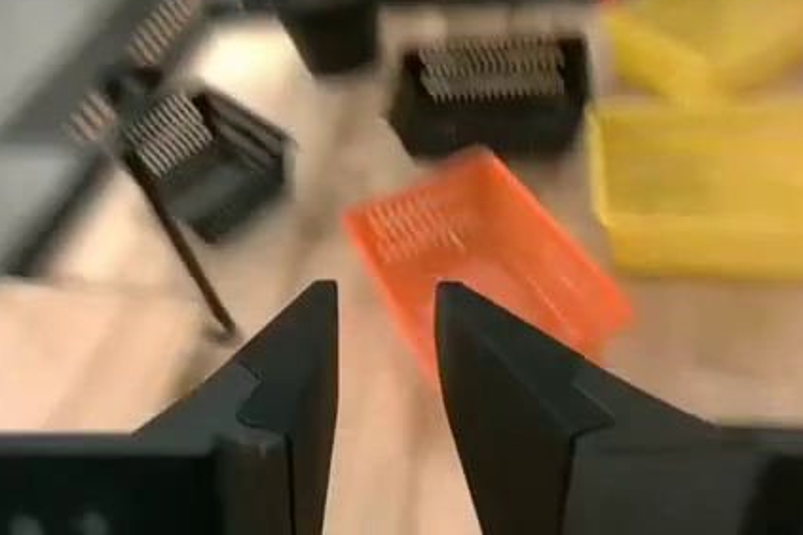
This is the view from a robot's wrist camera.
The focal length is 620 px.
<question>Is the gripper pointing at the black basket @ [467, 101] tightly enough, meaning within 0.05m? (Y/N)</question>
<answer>N.</answer>
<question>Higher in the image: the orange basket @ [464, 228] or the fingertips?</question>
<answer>In the image, the orange basket @ [464, 228] appears higher than the fingertips.</answer>
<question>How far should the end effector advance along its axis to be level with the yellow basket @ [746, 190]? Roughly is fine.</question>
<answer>About 0.30m along the axis.</answer>
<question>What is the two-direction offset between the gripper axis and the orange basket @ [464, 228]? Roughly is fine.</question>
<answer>You'd move 0.08m to the right and 0.11m down.</answer>
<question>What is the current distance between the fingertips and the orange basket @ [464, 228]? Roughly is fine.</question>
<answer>The gap is 0.34m.</answer>
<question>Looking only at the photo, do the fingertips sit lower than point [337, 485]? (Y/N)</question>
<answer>N.</answer>
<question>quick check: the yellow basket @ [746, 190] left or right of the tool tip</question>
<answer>The answer is right.</answer>
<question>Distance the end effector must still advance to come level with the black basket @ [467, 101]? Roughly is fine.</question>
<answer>Something like 0.38m.</answer>
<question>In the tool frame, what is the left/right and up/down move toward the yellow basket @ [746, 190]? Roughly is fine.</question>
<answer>You'd move 0.27m to the right and 0.08m down.</answer>
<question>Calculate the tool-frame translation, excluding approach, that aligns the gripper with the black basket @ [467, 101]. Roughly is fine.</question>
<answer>Shift 0.09m to the right and 0.04m down.</answer>
